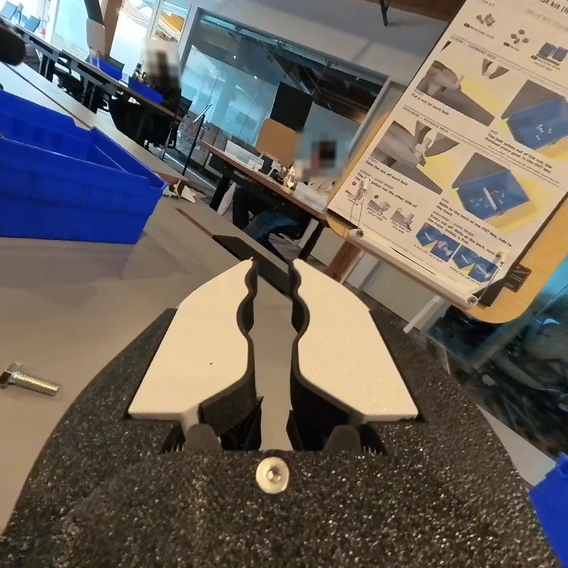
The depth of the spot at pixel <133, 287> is 31.1 cm.
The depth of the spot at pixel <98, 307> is 25.7 cm.
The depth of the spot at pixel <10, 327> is 19.7 cm.
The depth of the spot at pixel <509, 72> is 43.3 cm.
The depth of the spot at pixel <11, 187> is 24.4 cm.
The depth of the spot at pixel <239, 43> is 450.9 cm.
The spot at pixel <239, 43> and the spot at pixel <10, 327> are 589.3 cm apart.
